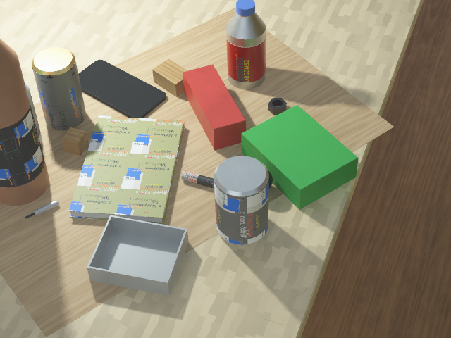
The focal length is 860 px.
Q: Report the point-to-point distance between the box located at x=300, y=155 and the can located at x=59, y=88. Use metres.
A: 0.38
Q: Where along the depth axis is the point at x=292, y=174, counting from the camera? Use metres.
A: 1.24
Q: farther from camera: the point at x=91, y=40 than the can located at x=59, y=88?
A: Yes.
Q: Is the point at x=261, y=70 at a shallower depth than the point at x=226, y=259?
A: No.
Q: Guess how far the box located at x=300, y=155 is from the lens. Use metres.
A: 1.26
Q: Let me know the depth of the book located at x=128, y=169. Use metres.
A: 1.29
